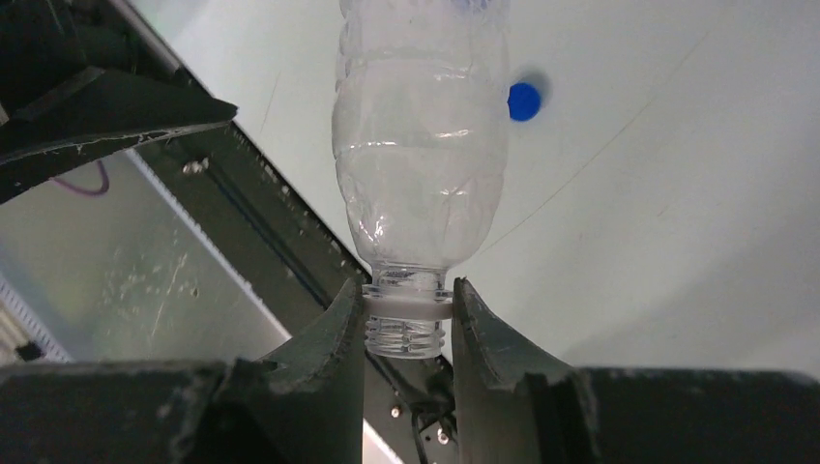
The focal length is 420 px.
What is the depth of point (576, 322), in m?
0.365
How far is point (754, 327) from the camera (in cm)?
32.2
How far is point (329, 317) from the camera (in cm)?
10.2
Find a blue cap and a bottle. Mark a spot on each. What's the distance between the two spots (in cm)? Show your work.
Blue cap: pixel (525, 97), depth ≈ 32.9 cm
Bottle: pixel (420, 110), depth ≈ 12.6 cm
Gap across the image ≈ 11.2 cm
Depth gap = 32.9 - 12.6 = 20.3 cm
Distance = √(gap across the image² + depth gap²) = √(11.2² + 20.3²) = 23.2 cm
